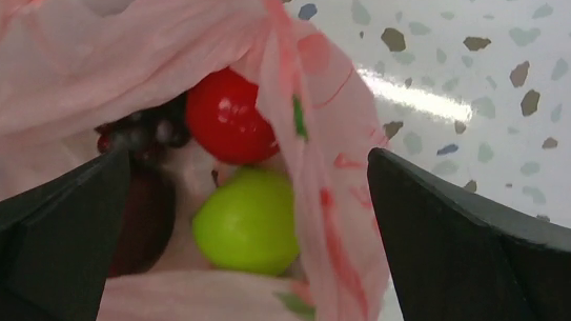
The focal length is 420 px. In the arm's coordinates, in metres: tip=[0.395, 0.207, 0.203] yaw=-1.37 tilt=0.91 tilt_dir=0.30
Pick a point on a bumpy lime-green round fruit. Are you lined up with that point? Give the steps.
Bumpy lime-green round fruit: pixel (244, 225)
Where the gripper would land, going straight down: (273, 141)
Gap right in the picture ~ -0.018 m
Gap up in the picture ~ -0.053 m
Picture right, in the arm's axes = (cos(yaw), sin(yaw)) = (cos(-1.37), sin(-1.37)) = (0.199, -0.980)
Picture up, in the arm's axes = (-sin(yaw), cos(yaw)) = (0.980, 0.199)
Move = gap right * picture right + gap up * picture up = -0.018 * (0.199, -0.980) + (-0.053) * (0.980, 0.199) = (-0.056, 0.007) m
New position = tip + move = (0.395, 0.207) + (-0.056, 0.007) = (0.339, 0.214) m
Length of the move = sqrt((-0.056)**2 + 0.007**2) = 0.056 m
Lined up (within 0.02 m)? 0.056 >= 0.02, so no
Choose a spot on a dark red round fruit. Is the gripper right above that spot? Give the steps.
Dark red round fruit: pixel (225, 123)
Where the gripper would land, going straight down: (273, 141)
Gap right in the picture ~ -0.030 m
Gap up in the picture ~ 0.012 m
Picture right, in the arm's axes = (cos(yaw), sin(yaw)) = (cos(-1.37), sin(-1.37)) = (0.199, -0.980)
Picture up, in the arm's axes = (-sin(yaw), cos(yaw)) = (0.980, 0.199)
Move = gap right * picture right + gap up * picture up = -0.030 * (0.199, -0.980) + 0.012 * (0.980, 0.199) = (0.006, 0.032) m
New position = tip + move = (0.395, 0.207) + (0.006, 0.032) = (0.401, 0.239) m
Length of the move = sqrt(0.006**2 + 0.032**2) = 0.033 m
Lined up (within 0.02 m)? 0.033 >= 0.02, so no
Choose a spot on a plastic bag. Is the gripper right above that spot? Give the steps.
Plastic bag: pixel (61, 64)
Where the gripper would land, going straight down: (273, 141)
Gap right in the picture ~ -0.135 m
Gap up in the picture ~ 0.049 m
Picture right, in the arm's axes = (cos(yaw), sin(yaw)) = (cos(-1.37), sin(-1.37)) = (0.199, -0.980)
Picture up, in the arm's axes = (-sin(yaw), cos(yaw)) = (0.980, 0.199)
Move = gap right * picture right + gap up * picture up = -0.135 * (0.199, -0.980) + 0.049 * (0.980, 0.199) = (0.021, 0.142) m
New position = tip + move = (0.395, 0.207) + (0.021, 0.142) = (0.416, 0.349) m
Length of the move = sqrt(0.021**2 + 0.142**2) = 0.144 m
Lined up (within 0.02 m)? 0.144 >= 0.02, so no
